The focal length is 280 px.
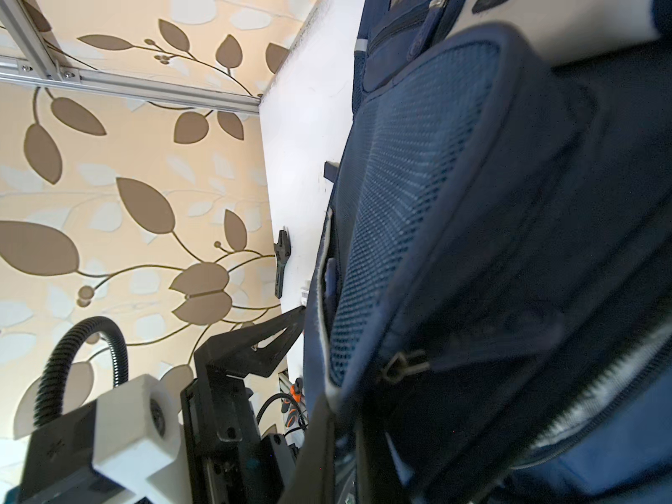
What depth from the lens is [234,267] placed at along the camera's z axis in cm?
78.9

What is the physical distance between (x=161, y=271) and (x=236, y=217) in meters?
0.220

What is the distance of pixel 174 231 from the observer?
71.7cm

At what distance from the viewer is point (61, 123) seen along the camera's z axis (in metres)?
0.613

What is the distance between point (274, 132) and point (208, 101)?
0.717 feet

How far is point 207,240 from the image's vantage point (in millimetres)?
756

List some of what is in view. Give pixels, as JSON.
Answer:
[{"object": "bag", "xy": [500, 219]}]

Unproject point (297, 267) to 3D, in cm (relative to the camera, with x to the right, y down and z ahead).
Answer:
(-8.5, 3.2, 64.3)

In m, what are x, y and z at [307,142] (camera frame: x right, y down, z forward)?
(-0.053, -0.197, 0.536)

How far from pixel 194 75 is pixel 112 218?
36.1 cm

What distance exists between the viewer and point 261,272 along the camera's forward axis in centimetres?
82.7

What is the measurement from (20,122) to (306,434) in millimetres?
857

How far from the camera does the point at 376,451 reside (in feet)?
0.224

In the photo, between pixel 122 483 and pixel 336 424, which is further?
pixel 122 483

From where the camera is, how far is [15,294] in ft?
1.897

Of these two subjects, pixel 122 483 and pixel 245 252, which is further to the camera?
pixel 245 252

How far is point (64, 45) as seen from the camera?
0.537 metres

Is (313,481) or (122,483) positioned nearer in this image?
(313,481)
